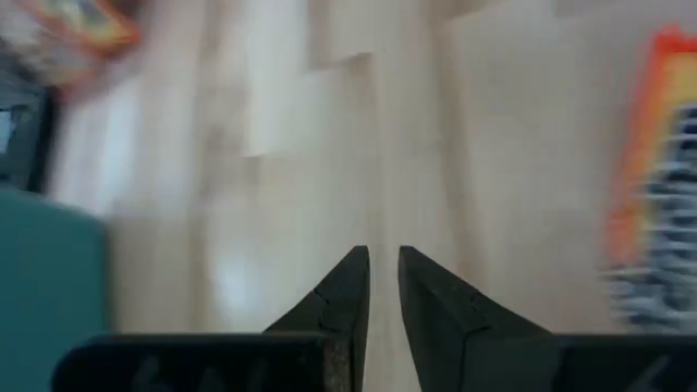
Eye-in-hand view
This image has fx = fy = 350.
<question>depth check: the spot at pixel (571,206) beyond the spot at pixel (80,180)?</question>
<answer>no</answer>
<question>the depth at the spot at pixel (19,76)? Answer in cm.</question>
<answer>approximately 32.6 cm</answer>
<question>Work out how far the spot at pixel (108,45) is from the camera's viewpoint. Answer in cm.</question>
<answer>approximately 32.3 cm</answer>
